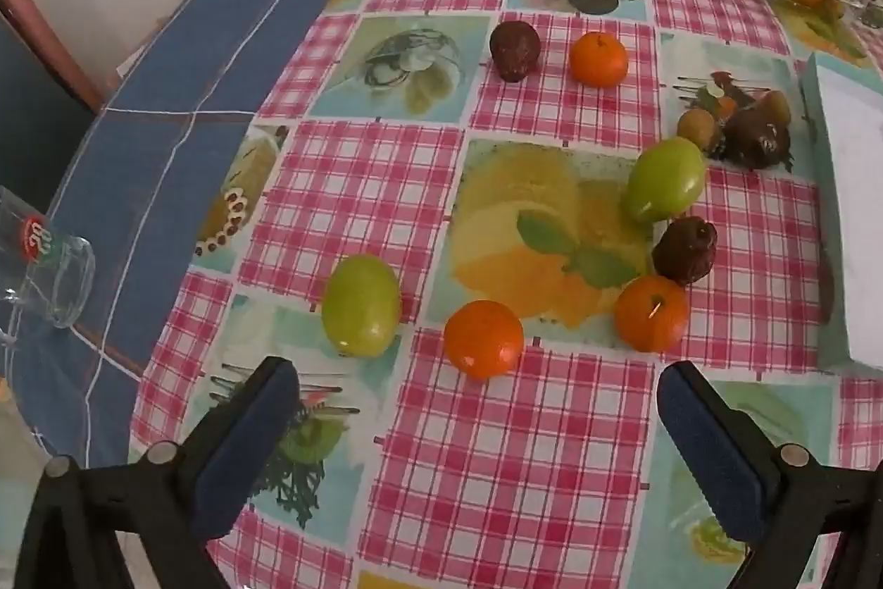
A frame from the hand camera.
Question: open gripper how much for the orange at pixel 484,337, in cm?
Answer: ~3.5 cm

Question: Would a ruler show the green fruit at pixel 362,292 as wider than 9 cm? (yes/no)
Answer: no

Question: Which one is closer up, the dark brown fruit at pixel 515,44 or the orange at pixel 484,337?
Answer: the orange

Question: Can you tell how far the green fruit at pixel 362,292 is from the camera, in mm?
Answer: ~192 mm

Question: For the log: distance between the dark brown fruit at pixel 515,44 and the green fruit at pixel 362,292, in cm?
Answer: ~18.1 cm

